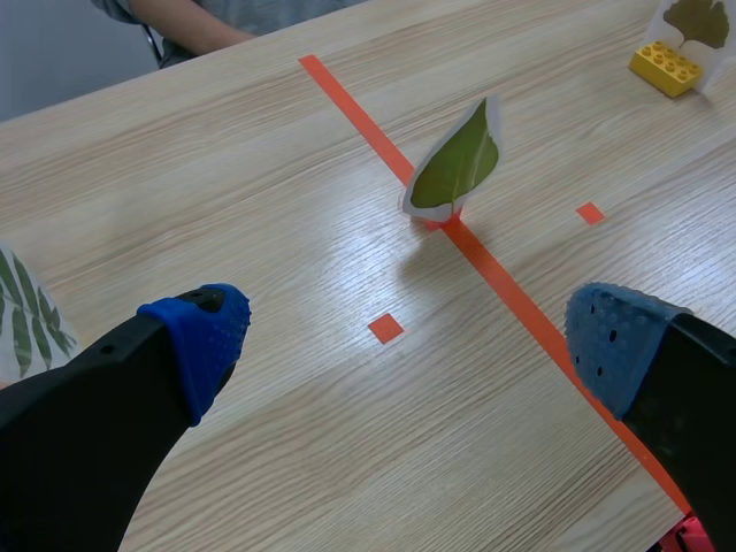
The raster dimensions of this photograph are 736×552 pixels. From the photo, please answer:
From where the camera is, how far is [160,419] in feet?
0.279

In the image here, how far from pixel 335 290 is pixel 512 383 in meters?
0.149

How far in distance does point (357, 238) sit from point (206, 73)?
0.265m

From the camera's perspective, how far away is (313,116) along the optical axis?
445mm

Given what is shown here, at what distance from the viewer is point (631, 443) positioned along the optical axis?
0.995ft

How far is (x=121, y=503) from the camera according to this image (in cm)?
7.6

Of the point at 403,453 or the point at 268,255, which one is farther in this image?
the point at 268,255

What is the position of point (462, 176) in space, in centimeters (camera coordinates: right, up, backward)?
(6.7, 8.1, -33.5)

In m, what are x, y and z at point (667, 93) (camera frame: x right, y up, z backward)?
(0.307, 0.199, -0.465)

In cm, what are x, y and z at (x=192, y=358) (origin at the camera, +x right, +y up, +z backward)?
(-3.6, -1.5, -9.1)

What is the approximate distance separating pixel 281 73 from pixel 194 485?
0.401m

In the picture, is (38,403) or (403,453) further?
(403,453)

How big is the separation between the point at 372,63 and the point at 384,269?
255 mm

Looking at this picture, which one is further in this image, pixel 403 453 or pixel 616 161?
pixel 616 161

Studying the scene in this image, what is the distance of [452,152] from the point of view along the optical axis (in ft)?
1.036

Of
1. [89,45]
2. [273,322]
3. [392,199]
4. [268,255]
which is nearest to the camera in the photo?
[273,322]

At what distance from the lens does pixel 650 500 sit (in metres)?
0.287

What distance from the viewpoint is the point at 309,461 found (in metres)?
0.296

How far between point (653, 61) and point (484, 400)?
40.6cm

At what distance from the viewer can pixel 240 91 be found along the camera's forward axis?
0.462 metres

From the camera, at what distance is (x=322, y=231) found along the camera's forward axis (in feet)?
1.251

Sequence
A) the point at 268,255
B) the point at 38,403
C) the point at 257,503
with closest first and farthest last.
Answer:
1. the point at 38,403
2. the point at 257,503
3. the point at 268,255

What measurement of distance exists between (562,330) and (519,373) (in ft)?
0.165
